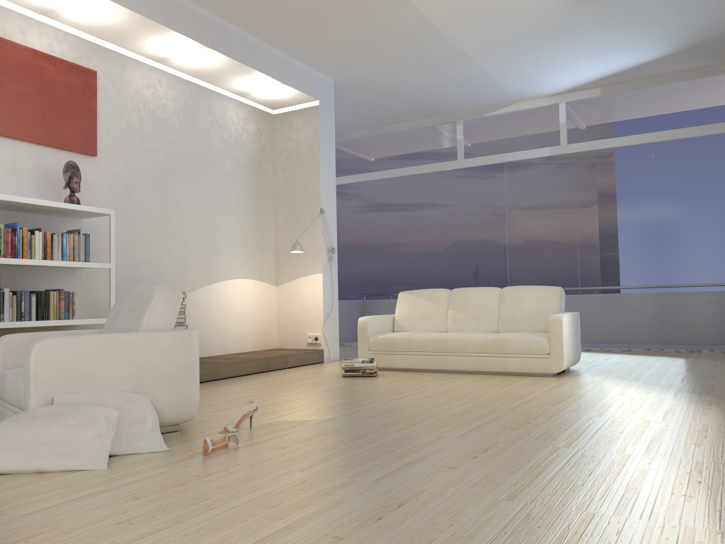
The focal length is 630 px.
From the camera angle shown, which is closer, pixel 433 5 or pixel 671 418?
pixel 671 418

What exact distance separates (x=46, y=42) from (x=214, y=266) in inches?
108

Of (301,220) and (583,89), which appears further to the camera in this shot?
(583,89)

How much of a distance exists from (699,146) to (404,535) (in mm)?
7737

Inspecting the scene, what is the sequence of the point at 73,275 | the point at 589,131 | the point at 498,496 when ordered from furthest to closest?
the point at 589,131, the point at 73,275, the point at 498,496

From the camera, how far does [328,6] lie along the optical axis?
6.06m

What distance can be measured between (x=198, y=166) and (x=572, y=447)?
5.22 meters

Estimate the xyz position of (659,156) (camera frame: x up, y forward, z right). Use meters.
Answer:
(1.50, 8.21, 3.88)

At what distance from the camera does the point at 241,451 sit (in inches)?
121

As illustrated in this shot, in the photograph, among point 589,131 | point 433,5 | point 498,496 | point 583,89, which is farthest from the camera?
point 589,131

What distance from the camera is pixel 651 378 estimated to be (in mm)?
5473

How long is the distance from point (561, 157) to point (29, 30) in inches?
262

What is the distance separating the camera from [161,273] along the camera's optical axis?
6404 millimetres

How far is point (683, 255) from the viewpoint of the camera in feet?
26.3

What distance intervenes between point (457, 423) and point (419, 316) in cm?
337

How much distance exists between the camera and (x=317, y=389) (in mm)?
5212

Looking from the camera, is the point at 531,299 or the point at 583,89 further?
the point at 583,89

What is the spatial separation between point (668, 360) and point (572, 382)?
231 centimetres

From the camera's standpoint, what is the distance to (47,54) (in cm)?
538

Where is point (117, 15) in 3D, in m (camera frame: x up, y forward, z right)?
(2.21, 5.42, -2.11)

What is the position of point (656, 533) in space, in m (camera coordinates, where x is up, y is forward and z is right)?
(-0.78, 1.88, 0.88)

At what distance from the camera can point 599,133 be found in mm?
15907

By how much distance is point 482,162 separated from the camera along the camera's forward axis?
9394 mm
